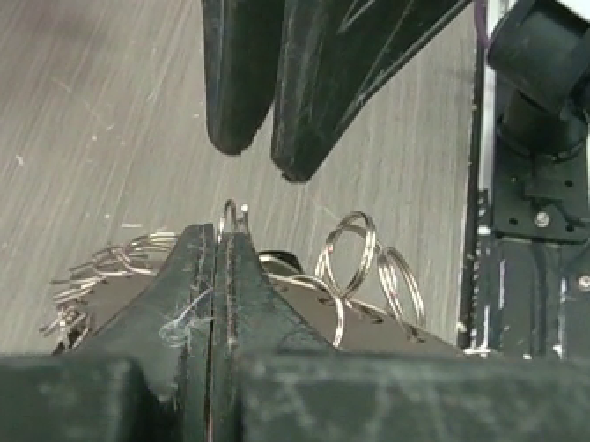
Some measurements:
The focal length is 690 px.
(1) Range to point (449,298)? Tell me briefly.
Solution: The distance between the lens and point (449,298) is 20.7 in.
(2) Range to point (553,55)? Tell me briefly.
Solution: The distance between the lens and point (553,55) is 18.2 in.
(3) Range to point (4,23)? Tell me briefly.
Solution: The distance between the lens and point (4,23) is 27.7 in.
